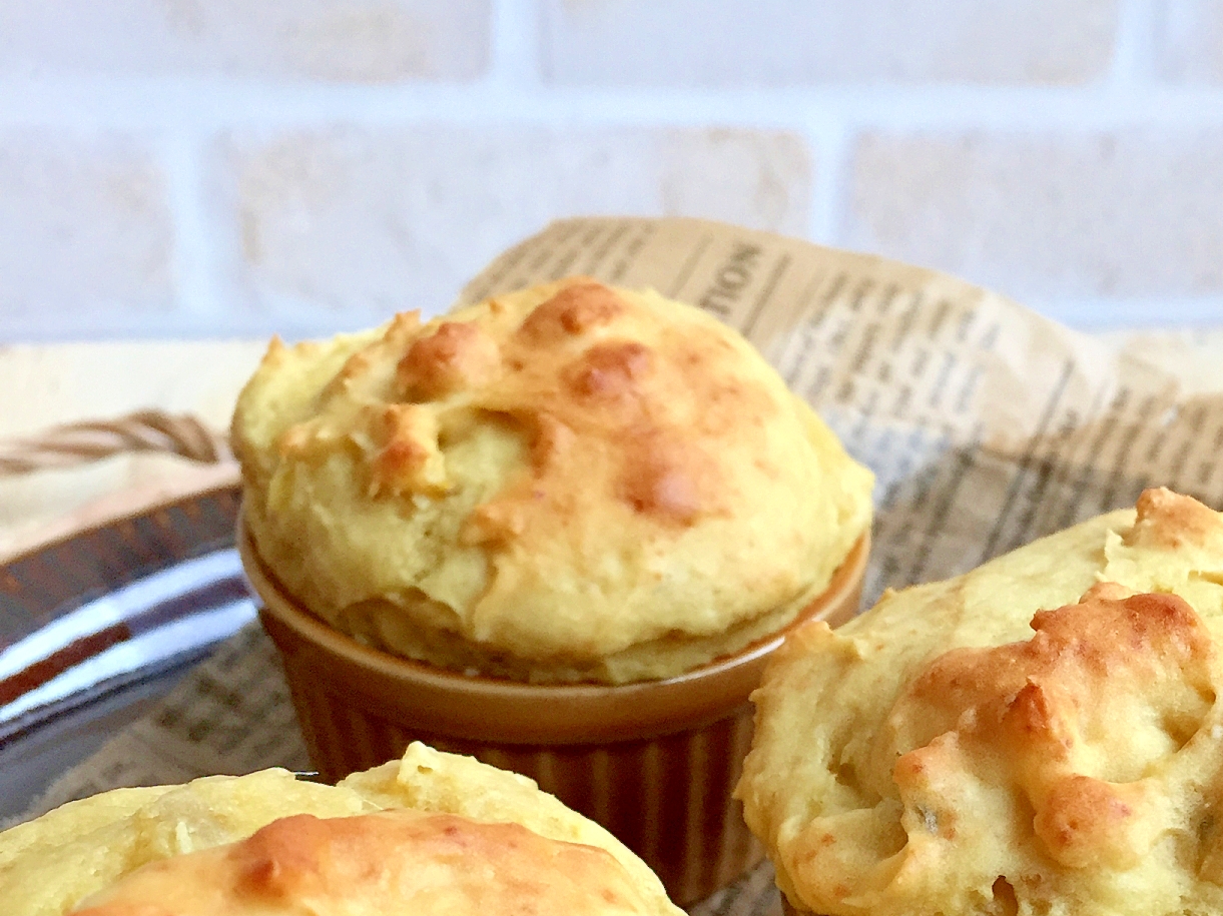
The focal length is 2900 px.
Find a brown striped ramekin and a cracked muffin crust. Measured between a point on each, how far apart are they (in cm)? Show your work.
Brown striped ramekin: pixel (557, 728), depth ~ 34.0 cm
Cracked muffin crust: pixel (545, 488), depth ~ 33.2 cm
Gap in the image plane ~ 2.7 cm
Depth gap = 34.0 - 33.2 = 0.8 cm
Total distance = sqrt(gap in the image plane**2 + depth gap**2) = sqrt(2.7**2 + 0.8**2) = 2.8 cm
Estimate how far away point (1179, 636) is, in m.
0.293
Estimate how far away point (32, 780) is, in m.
0.360
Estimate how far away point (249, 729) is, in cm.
37.9
